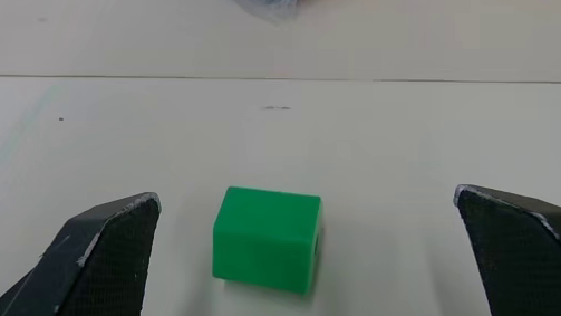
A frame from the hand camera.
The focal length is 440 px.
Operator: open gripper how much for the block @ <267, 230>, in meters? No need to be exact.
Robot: 0.03 m
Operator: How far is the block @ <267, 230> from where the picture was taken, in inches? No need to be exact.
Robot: 5 in
